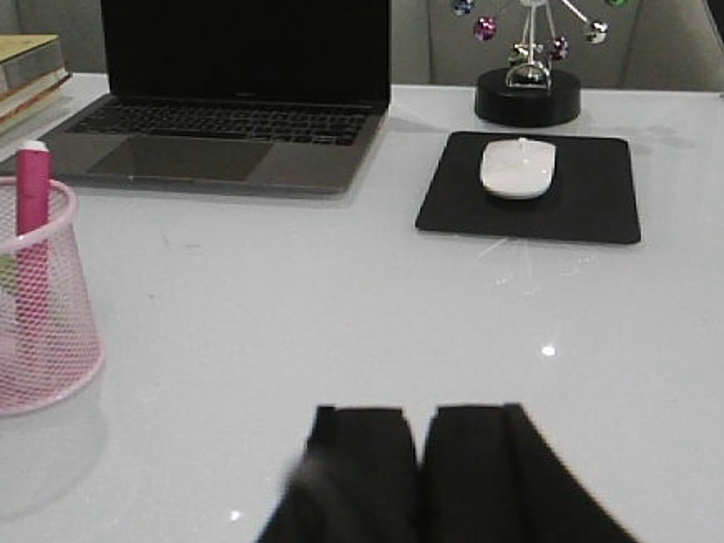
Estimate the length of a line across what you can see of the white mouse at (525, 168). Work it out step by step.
Actual size: about 5.8 cm
Edges: (480, 168), (553, 168)
Size in the image = 553 - 480 = 73 px
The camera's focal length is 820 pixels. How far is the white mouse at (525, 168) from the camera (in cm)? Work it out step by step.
Depth = focal length * actual size / size in the image = 820 * 5.8 / 73 = 65.2 cm
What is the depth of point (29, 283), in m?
0.41
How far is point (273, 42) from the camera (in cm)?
82.8
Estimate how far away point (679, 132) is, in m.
0.77
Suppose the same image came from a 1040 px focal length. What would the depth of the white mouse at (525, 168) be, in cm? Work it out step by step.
Depth = focal length * actual size / size in the image = 1040 * 5.8 / 73 = 82.6 cm
